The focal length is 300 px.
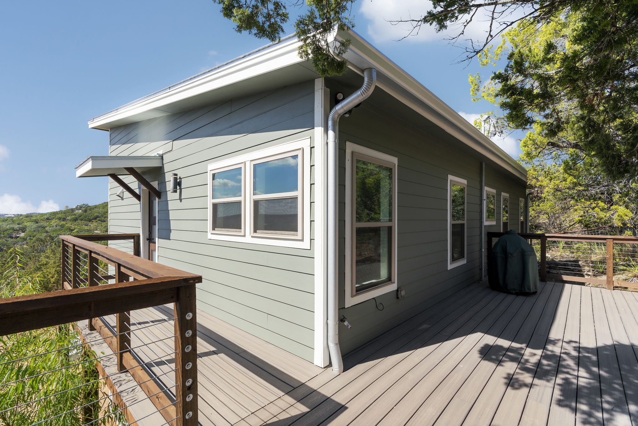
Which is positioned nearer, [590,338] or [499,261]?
[590,338]

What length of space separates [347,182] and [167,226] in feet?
11.0

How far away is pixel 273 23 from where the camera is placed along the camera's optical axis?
226 cm

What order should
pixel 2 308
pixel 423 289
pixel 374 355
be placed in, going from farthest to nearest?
pixel 423 289, pixel 374 355, pixel 2 308

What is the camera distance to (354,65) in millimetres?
2287

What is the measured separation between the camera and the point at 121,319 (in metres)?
2.18

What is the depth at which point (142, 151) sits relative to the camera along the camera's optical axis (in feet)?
18.2

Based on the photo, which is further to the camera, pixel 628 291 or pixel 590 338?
pixel 628 291

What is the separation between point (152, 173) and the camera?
16.8 ft

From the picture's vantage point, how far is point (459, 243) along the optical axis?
209 inches

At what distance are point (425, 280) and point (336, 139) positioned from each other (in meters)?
2.60

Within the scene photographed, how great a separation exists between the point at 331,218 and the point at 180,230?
2908 millimetres

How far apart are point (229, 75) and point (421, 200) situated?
286 cm

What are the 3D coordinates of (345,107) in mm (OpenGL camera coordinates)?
(218, 861, -2420)

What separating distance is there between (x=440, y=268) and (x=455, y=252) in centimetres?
80

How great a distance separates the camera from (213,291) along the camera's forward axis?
377cm

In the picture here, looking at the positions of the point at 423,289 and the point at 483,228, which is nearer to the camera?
the point at 423,289

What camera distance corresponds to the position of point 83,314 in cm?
120

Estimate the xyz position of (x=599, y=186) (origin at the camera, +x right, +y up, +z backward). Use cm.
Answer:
(891, 85, -938)

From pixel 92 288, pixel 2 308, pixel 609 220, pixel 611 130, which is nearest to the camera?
pixel 2 308

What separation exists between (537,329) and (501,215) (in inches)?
195

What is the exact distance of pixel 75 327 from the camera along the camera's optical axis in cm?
326

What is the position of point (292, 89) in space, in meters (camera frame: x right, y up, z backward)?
(-0.25, 1.17, -2.79)
